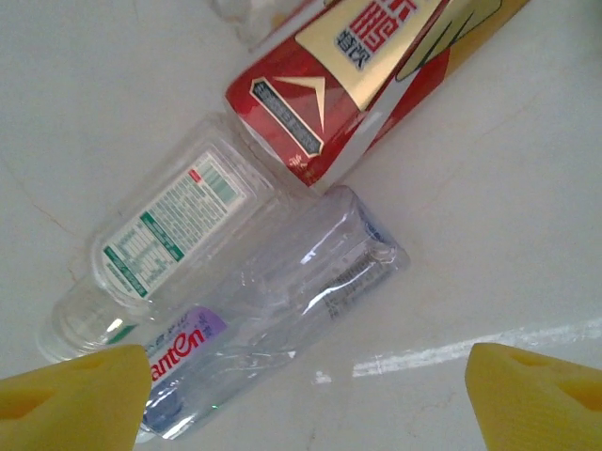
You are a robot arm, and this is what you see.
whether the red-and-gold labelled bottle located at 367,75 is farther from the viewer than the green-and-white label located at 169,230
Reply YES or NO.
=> NO.
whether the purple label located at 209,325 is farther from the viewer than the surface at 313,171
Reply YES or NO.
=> YES.
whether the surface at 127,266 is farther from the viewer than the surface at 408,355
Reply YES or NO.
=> NO.
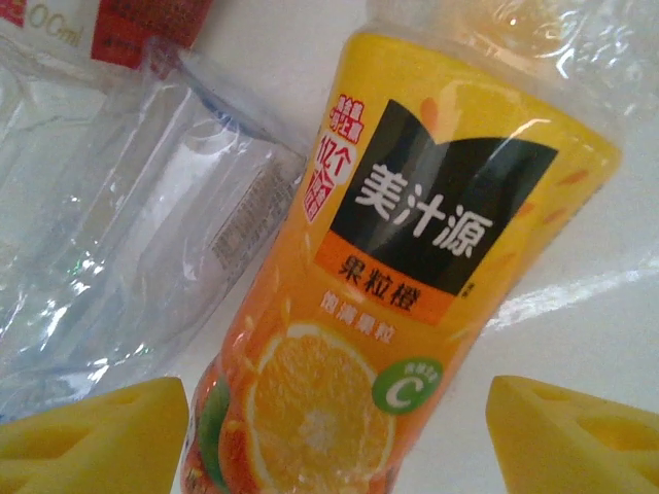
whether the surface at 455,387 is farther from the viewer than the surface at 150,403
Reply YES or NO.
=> YES.
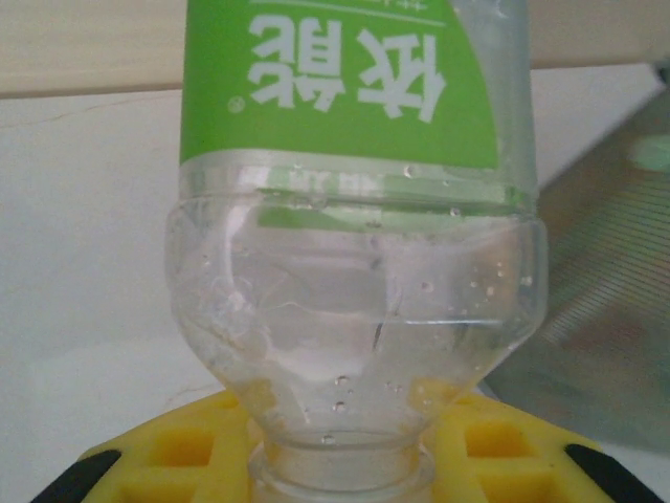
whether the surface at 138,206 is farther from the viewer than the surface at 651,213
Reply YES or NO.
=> YES.
